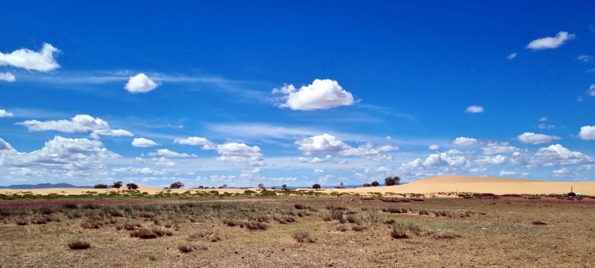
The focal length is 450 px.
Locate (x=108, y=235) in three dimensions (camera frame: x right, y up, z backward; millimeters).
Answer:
(-7800, -4213, -18609)

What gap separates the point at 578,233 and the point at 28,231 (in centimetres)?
2306

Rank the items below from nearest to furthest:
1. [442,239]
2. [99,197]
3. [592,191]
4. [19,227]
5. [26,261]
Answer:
[26,261] < [442,239] < [19,227] < [99,197] < [592,191]

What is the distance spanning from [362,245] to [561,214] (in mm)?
20315

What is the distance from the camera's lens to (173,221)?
2302 cm

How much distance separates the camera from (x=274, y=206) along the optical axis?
35906 mm

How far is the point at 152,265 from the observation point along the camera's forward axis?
1255cm

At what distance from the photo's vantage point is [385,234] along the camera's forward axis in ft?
59.7

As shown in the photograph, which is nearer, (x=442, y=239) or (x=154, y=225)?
(x=442, y=239)

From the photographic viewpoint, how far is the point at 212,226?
2169 cm

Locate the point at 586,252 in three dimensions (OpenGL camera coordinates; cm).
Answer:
(876, -360, -1365)

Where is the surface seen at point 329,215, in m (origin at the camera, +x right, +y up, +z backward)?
(1.70, -4.39, -24.17)

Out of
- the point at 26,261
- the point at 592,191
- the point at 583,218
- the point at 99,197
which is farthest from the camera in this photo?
the point at 592,191

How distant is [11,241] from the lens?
16.7m

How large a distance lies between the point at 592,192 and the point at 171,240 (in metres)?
79.9

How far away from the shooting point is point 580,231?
19.2 metres

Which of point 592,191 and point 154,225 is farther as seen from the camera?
point 592,191

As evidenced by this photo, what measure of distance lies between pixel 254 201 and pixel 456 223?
2642 centimetres

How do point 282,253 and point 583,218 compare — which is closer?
point 282,253

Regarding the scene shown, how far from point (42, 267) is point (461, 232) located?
606 inches

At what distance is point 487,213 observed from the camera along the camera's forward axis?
2964cm

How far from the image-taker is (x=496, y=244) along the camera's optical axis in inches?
611

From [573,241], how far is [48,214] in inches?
1055
